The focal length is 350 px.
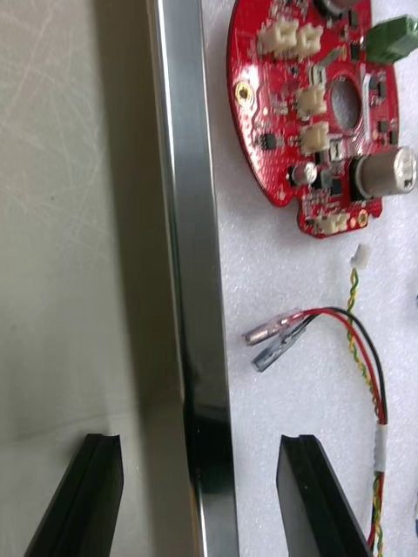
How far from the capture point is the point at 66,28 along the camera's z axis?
9.1 centimetres

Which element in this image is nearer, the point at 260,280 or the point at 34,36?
the point at 34,36

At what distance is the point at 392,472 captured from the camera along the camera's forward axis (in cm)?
18.2

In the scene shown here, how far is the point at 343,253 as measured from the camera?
0.147 metres

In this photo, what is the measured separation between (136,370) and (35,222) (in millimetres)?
54

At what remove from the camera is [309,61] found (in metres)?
0.114

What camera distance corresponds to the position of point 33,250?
93 millimetres

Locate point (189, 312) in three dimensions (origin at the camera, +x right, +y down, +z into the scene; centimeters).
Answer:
(-0.3, 0.8, 8.4)

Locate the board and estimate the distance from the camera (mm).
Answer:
(318,113), 112 mm

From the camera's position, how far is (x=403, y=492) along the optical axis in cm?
18.9

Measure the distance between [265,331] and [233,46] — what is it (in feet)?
0.300

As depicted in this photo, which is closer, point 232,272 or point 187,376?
point 187,376

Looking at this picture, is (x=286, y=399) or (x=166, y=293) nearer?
(x=166, y=293)

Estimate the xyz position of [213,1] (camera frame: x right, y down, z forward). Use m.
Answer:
(0.004, -0.089, 0.109)

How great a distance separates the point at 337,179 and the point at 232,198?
0.137ft

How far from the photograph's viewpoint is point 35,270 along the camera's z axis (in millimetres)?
94

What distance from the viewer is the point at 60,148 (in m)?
0.094
